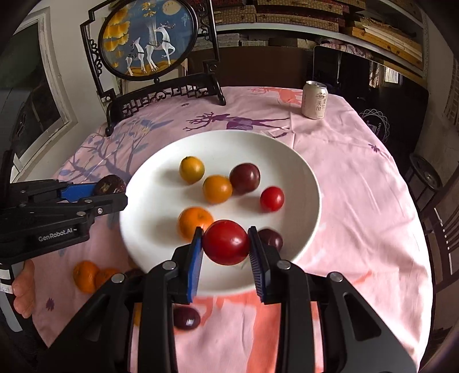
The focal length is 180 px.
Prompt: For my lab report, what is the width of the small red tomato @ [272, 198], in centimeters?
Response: 2.8 centimeters.

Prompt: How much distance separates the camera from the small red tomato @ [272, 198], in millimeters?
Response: 194 millimeters.

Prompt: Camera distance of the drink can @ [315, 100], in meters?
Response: 0.344 meters.

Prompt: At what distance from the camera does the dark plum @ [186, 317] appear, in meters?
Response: 0.122 meters.

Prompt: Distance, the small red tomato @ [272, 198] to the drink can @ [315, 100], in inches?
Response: 12.1 inches.

